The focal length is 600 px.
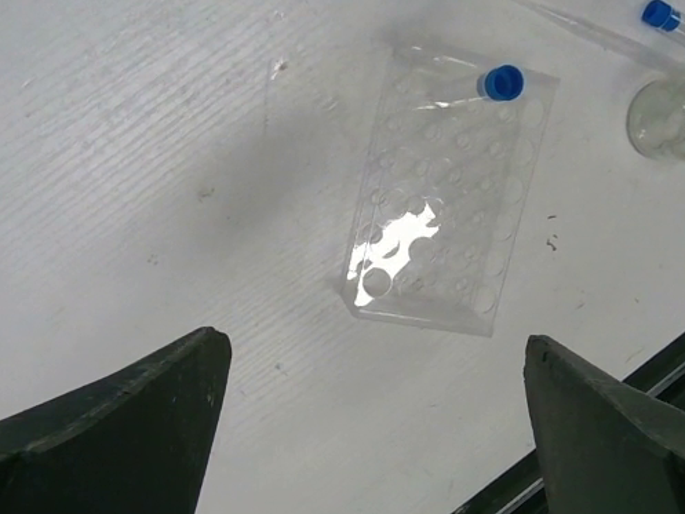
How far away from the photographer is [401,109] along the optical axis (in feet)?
1.001

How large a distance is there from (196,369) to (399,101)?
0.211 meters

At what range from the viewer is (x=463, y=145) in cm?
31.4

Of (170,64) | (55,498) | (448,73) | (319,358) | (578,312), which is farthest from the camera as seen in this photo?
(578,312)

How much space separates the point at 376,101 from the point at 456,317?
0.415ft

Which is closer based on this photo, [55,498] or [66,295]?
[55,498]

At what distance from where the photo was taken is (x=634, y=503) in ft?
0.249

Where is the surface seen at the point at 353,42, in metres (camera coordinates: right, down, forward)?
(0.006, -0.105, 0.295)

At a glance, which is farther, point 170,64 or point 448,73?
point 448,73

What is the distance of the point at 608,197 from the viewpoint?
1.101 feet

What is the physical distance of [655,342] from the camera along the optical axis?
362 mm

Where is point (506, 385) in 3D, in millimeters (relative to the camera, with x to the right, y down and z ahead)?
(99, 77, 350)

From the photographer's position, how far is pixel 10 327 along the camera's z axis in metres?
0.296

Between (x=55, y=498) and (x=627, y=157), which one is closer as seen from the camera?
(x=55, y=498)

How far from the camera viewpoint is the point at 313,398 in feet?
1.085

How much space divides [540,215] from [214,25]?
7.71 inches

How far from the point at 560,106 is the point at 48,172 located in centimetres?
25.9

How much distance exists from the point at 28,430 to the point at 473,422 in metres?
0.302

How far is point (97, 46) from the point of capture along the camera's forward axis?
0.277 metres

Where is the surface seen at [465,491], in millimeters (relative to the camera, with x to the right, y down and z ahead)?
(77, 146, 361)

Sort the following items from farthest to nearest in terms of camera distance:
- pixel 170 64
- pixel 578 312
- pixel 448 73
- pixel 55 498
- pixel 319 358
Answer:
1. pixel 578 312
2. pixel 319 358
3. pixel 448 73
4. pixel 170 64
5. pixel 55 498

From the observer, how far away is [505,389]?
0.351 metres

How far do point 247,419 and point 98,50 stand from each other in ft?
0.641
